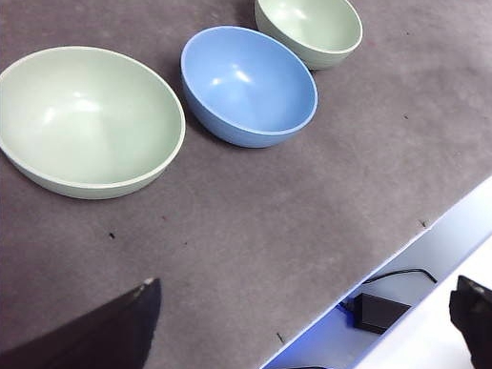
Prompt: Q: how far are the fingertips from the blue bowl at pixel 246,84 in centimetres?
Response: 39cm

